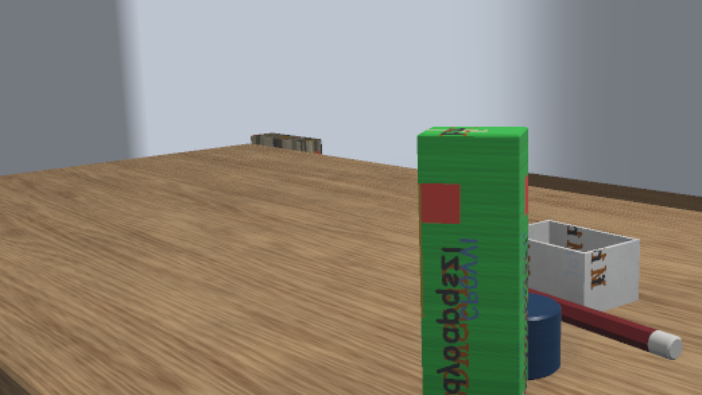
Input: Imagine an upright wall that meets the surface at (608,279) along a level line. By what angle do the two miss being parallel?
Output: 0 degrees
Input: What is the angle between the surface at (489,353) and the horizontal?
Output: 90 degrees
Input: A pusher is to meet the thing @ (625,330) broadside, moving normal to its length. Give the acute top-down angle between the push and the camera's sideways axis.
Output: 32 degrees
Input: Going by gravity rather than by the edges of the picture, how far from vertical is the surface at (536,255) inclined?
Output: 0 degrees
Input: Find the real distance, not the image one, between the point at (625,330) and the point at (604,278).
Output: 5.2 cm
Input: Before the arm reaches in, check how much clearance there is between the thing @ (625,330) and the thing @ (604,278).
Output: 0.5 cm
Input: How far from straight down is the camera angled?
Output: 79 degrees
